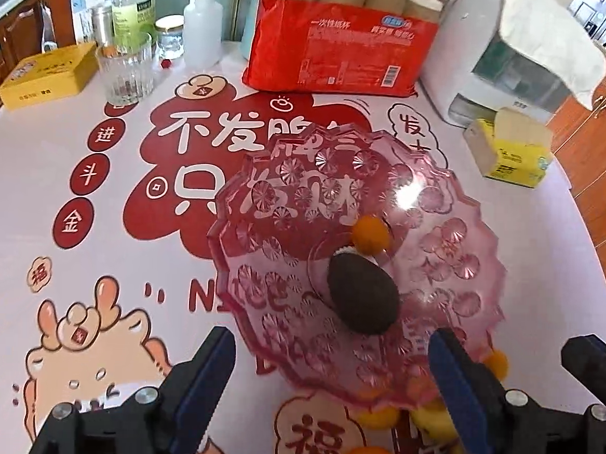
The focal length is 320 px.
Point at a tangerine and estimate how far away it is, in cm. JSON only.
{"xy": [370, 232], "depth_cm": 31.5}
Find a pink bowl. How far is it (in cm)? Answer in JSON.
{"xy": [455, 262], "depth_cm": 32.0}
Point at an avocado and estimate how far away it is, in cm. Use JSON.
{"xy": [364, 296], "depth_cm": 25.8}
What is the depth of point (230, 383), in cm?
24.7
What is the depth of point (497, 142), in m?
0.438
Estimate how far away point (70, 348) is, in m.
0.213
